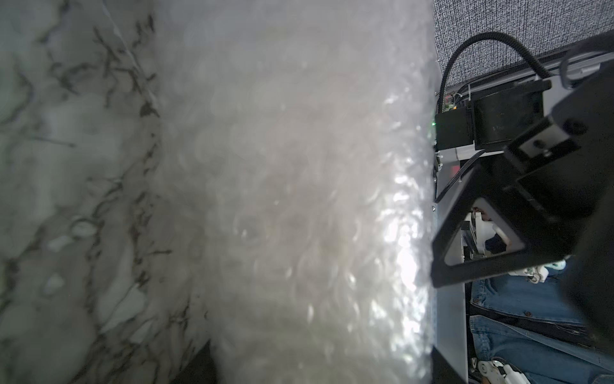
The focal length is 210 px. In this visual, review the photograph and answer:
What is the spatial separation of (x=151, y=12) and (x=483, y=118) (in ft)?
1.276

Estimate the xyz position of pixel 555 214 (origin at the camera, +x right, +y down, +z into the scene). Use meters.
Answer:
(0.127, 0.010, 0.112)

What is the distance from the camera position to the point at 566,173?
10.6 centimetres

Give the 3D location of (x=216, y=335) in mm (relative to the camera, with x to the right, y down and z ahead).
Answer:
(-33, 45, 73)

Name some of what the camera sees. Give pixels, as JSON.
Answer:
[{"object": "wrap", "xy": [299, 199]}]

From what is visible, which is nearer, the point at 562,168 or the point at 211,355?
the point at 211,355

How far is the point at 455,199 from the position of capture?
12.3cm

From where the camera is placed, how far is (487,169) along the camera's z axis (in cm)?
12.2

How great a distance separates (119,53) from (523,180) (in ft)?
0.602

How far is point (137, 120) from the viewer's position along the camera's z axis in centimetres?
6.8

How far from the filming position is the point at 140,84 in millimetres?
68

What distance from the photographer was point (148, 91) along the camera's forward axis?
0.069 m

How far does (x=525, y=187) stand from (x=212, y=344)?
0.164 m

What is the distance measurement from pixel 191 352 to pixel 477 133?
1.318 feet

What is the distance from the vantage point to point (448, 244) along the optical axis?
11.2cm

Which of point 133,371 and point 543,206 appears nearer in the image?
point 133,371

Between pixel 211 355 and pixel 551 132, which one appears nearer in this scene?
pixel 211 355

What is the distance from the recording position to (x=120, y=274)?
0.061 meters
